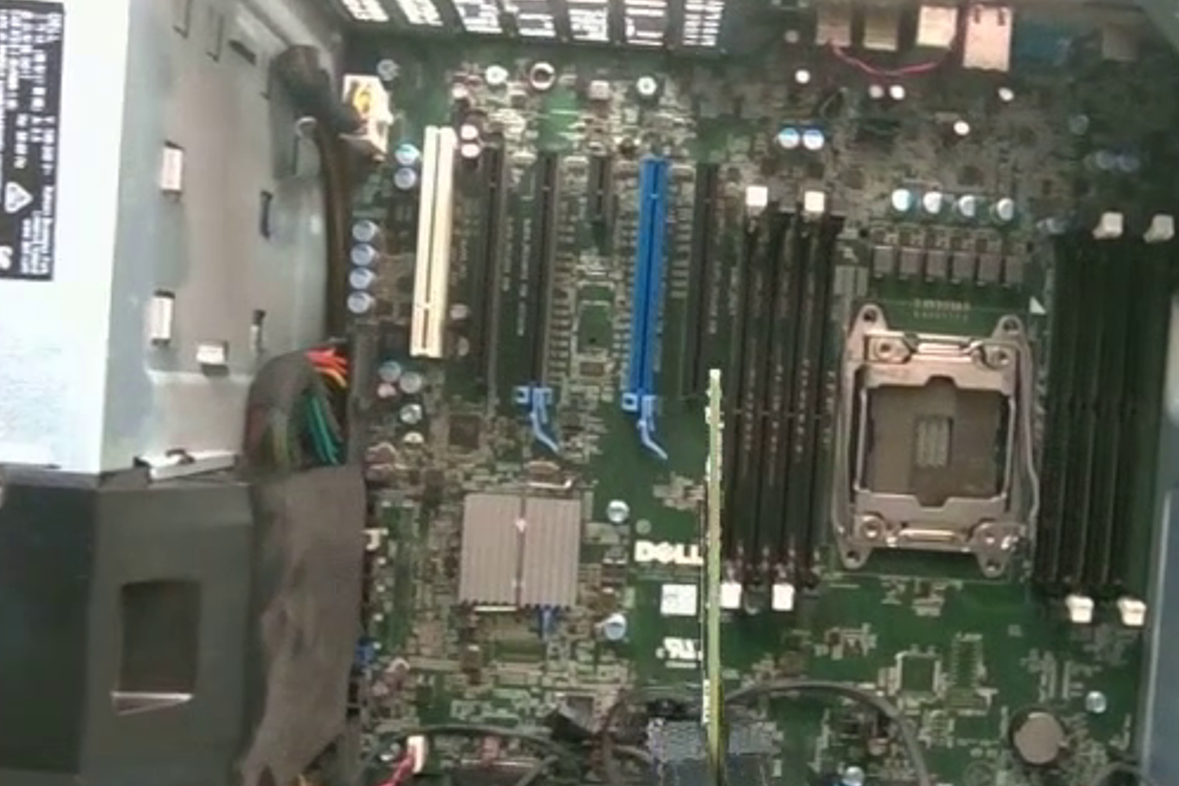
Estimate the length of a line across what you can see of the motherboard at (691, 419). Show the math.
Actual size ≈ 30.9 cm
Edges: (370, 419), (1154, 419)
Apparent size = 1154 - 370 = 784 px
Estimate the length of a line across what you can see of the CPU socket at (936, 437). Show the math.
Actual size ≈ 8.3 cm
Edges: (931, 549), (942, 337)
Apparent size = √((942 - 931)² + (549 - 337)²) = 212 px
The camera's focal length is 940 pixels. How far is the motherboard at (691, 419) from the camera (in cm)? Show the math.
Depth = focal length · actual size / apparent size = 940 · 30.9 / 784 = 37.0 cm
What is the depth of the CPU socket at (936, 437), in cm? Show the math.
Depth = focal length · actual size / apparent size = 940 · 8.3 / 212 = 36.8 cm
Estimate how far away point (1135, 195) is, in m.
0.367
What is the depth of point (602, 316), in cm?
36.5
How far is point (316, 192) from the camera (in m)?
0.345
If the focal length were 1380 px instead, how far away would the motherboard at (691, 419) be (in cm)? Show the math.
Depth = focal length · actual size / apparent size = 1380 · 30.9 / 784 = 54.4 cm
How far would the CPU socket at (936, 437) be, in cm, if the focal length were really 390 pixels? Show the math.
Depth = focal length · actual size / apparent size = 390 · 8.3 / 212 = 15.3 cm
